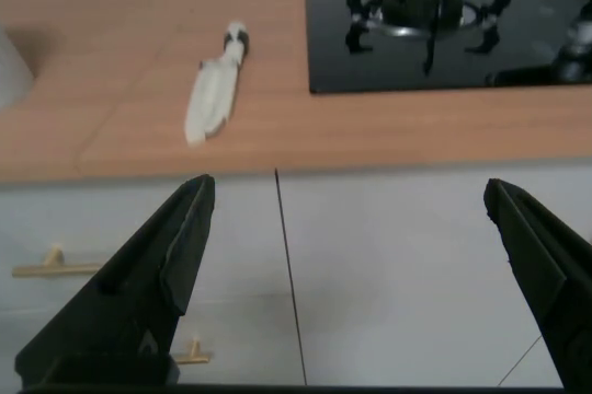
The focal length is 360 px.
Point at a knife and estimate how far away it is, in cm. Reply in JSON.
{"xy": [215, 90], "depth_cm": 32.1}
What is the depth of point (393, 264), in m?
0.416
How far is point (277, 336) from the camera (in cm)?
55.3
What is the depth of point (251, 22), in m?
0.486
